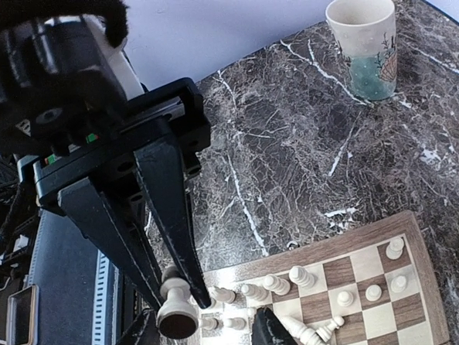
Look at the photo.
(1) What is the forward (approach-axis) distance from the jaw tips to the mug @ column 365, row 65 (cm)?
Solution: 25.3
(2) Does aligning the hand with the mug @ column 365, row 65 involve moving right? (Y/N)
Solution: Y.
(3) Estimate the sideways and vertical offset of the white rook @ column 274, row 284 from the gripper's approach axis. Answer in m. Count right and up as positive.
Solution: [0.071, -0.111]
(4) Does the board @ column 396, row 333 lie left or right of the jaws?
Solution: right
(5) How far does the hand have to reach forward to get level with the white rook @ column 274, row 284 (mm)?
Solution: 122
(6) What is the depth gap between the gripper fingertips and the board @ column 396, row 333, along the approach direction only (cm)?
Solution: 3.9
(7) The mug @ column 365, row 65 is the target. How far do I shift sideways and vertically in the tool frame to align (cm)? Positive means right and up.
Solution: [20.6, 11.0]
